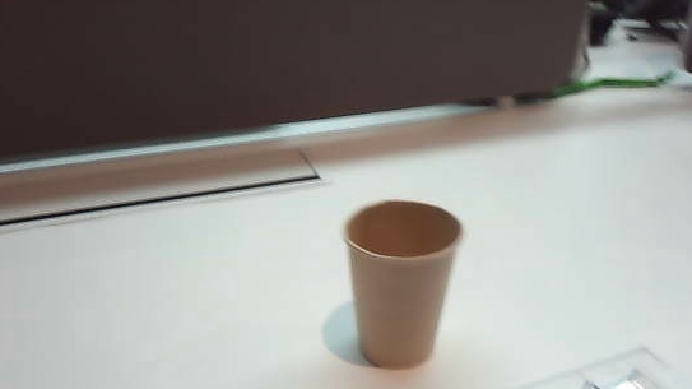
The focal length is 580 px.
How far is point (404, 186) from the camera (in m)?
0.610
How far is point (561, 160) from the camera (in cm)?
66.4
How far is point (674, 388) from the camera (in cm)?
35.7
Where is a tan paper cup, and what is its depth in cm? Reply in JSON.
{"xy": [400, 242], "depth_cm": 38.4}
